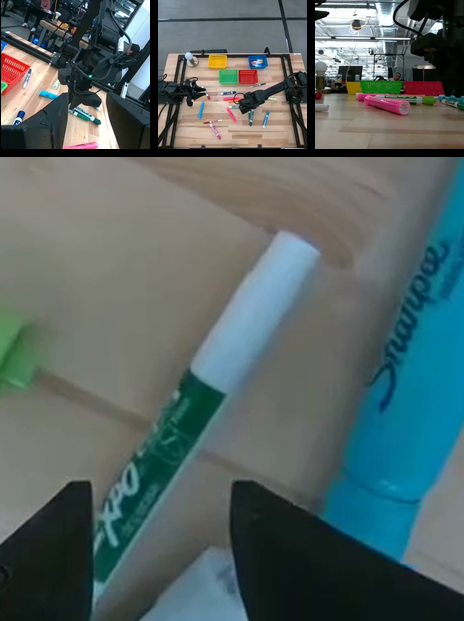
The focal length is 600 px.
Would you say the thin green-and-white marker seen at (x=180, y=438) lies more than 0.2 metres from where the camera is?
No.

For this image, determine the depth of the spot at pixel (x=357, y=238).
0.115 metres.

What's the z-distance of the spot at pixel (x=160, y=618) from the camera?
0.123 metres.

What's the depth to the spot at pixel (x=123, y=312)?
0.116 metres.

I'd like to know the distance between the thin green-and-white marker seen at (x=180, y=438) and the spot at pixel (x=357, y=238).
0.049 metres.

Can you tell if the spot at pixel (x=103, y=454) is more than 0.06 metres away from the camera?
Yes.

